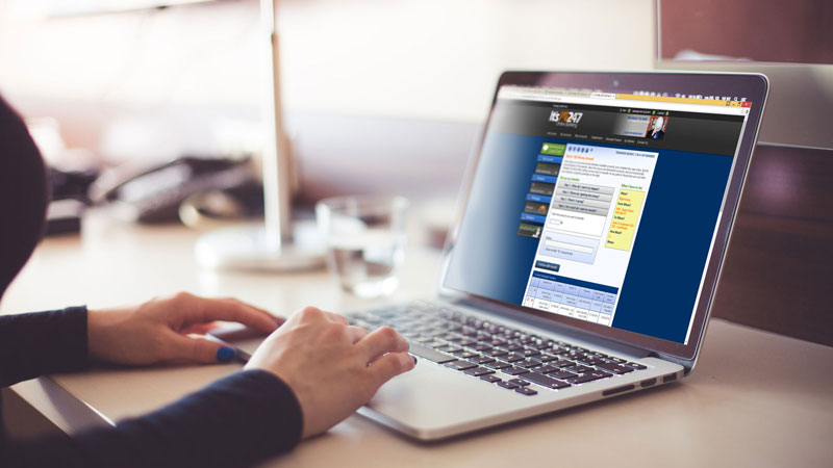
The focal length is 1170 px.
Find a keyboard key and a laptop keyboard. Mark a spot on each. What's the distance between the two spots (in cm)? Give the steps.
Keyboard key: at (545, 381), depth ≈ 73.5 cm
Laptop keyboard: at (493, 349), depth ≈ 79.6 cm
Offset in the image plane ≈ 3.2 cm
Depth offset = 79.6 − 73.5 = 6.1 cm
Distance = √(offset in the image plane² + depth offset²) = √(3.2² + 6.1²) = 6.9 cm
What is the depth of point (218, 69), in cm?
167.4
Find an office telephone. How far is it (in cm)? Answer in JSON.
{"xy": [176, 187], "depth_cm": 137.8}
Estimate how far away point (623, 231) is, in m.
0.814
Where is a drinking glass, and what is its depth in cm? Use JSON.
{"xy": [364, 240], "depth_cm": 103.0}
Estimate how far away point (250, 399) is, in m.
0.676
